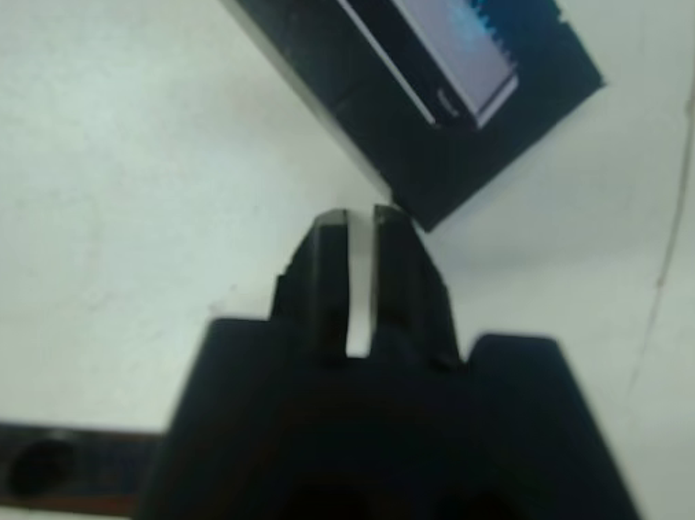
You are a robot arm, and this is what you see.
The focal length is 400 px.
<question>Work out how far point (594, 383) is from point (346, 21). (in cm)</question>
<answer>13.4 cm or so.</answer>
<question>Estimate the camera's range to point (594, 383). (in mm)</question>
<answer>Point (594, 383) sits about 134 mm away.</answer>
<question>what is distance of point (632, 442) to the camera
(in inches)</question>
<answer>It's 5.5 in away.</answer>
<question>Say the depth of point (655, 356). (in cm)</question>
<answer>Estimated at 13.4 cm.</answer>
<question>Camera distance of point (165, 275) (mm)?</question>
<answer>Approximately 116 mm.</answer>
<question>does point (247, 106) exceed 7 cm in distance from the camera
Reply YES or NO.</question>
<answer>YES</answer>
